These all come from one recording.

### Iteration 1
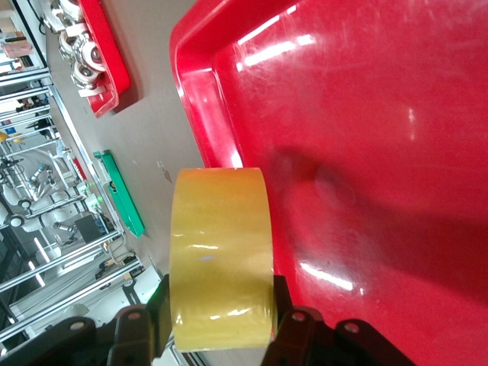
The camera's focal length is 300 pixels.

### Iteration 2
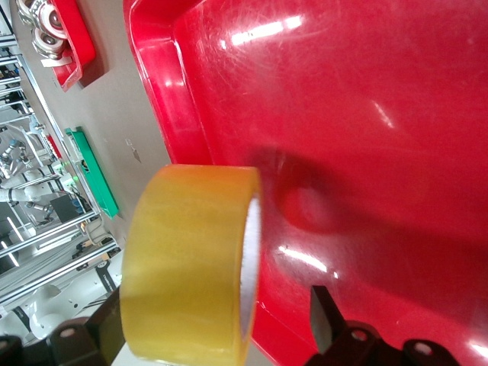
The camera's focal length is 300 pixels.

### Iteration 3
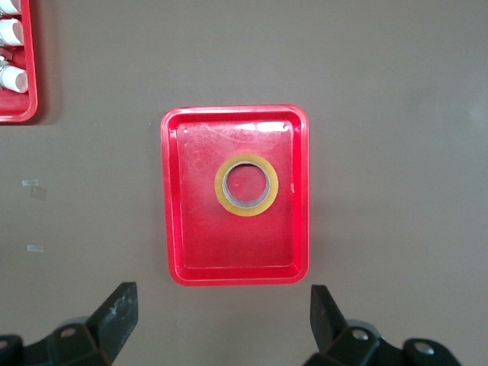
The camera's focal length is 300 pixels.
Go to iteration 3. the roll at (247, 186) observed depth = 57.0cm.
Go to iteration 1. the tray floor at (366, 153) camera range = 16.2cm.
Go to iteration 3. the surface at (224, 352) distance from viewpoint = 60.8cm.
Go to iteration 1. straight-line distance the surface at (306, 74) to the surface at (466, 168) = 9.6cm.
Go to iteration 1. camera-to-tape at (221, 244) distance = 14.1cm.
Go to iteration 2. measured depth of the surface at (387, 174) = 13.3cm.
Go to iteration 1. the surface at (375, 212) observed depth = 17.4cm.
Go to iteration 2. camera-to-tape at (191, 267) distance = 11.9cm.
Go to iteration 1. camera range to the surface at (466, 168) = 12.4cm.
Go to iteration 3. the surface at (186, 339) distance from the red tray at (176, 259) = 18.1cm.
